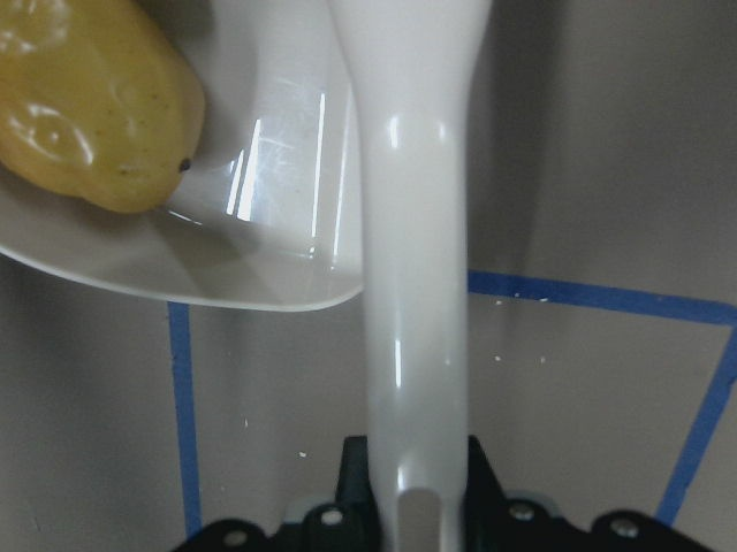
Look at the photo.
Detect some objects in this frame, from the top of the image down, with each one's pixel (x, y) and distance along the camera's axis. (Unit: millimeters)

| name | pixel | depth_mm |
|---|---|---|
| yellow potato | [97, 105] | 159 |
| white bowl | [266, 213] | 220 |

